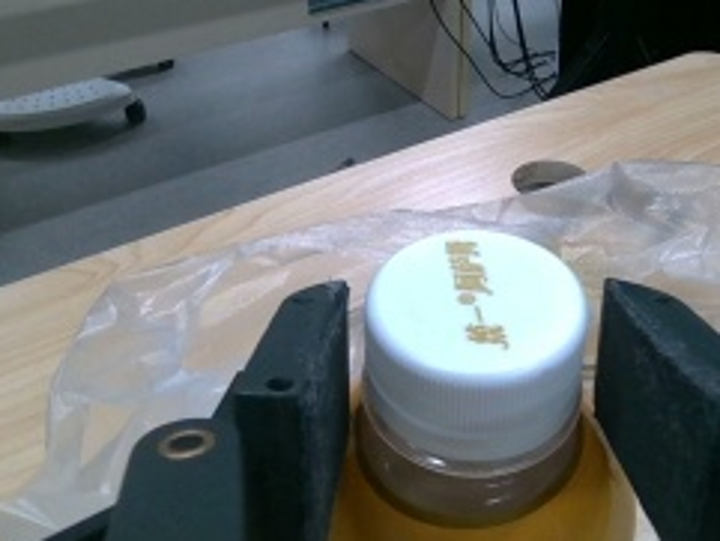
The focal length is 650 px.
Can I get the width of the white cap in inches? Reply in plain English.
Width-wise, the white cap comes in at 0.9 in.
